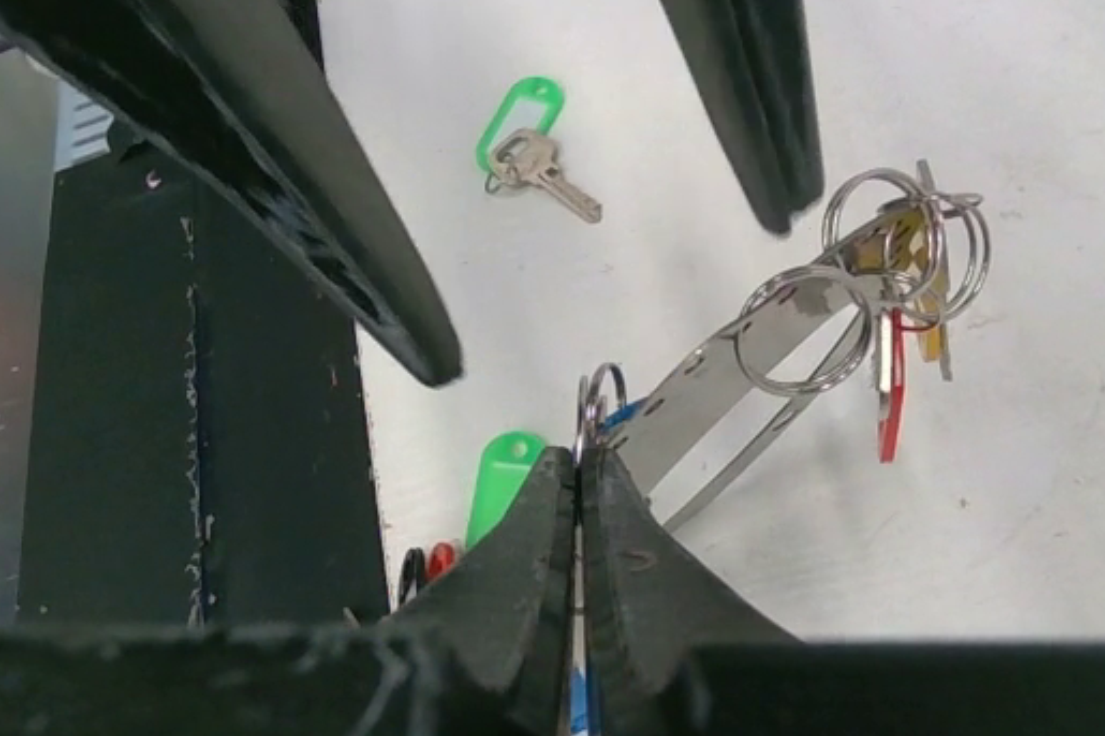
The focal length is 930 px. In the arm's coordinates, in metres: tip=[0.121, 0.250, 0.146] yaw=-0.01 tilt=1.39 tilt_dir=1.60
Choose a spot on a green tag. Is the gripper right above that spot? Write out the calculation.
Green tag: at (533, 97)
Going straight down, the gripper lands at: (670, 641)
Gap right in the image ≈ -0.046 m
Gap up in the image ≈ 0.211 m
Image right, in the arm's axes = (cos(yaw), sin(yaw)) = (cos(-0.01), sin(-0.01)) = (1.000, -0.010)
Image up, in the arm's axes = (-sin(yaw), cos(yaw)) = (0.010, 1.000)
Move = gap right * image right + gap up * image up = -0.046 * (1.000, -0.010) + 0.211 * (0.010, 1.000) = (-0.044, 0.211) m
Target = tip + move = (0.121, 0.250) + (-0.044, 0.211) = (0.077, 0.461) m
Length of the move = sqrt((-0.044)^2 + 0.211^2) = 0.216 m
Lined up (within 0.02 m)? 0.216 >= 0.02, so no
